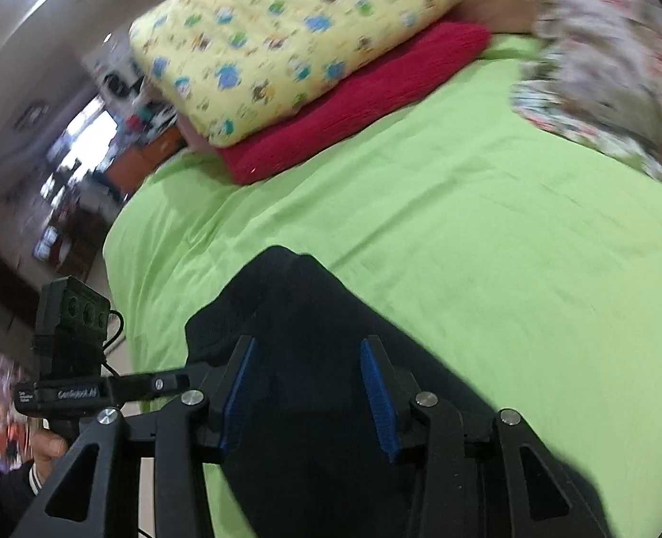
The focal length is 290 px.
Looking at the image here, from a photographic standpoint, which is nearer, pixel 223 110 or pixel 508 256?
pixel 508 256

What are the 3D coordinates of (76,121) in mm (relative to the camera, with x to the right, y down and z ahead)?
(-3640, -2165, 2620)

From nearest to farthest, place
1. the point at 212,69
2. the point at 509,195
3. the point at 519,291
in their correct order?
the point at 519,291
the point at 509,195
the point at 212,69

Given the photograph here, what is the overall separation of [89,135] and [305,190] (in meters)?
4.669

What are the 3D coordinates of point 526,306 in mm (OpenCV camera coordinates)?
(131, 25, 163)

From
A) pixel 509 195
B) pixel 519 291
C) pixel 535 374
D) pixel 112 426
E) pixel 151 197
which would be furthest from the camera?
pixel 151 197

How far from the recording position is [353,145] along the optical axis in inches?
13.11

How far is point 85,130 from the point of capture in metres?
2.766

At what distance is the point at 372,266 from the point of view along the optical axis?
23.5cm

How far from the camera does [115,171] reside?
175.5cm

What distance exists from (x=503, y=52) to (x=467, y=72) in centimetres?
8.0

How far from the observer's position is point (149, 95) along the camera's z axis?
365 millimetres

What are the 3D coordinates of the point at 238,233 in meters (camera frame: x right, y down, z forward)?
(-0.110, -0.042, 0.337)

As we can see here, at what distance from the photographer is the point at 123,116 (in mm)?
1806

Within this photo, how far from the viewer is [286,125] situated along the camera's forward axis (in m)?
0.355

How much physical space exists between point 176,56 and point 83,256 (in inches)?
157.78

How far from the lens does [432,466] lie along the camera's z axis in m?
0.051

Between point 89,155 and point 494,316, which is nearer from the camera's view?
point 494,316

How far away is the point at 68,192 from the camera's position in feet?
9.548

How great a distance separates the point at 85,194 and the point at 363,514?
4.372m

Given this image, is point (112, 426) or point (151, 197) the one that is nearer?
point (112, 426)

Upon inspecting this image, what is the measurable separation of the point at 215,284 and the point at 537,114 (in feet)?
1.339

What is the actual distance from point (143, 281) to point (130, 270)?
0.127 ft
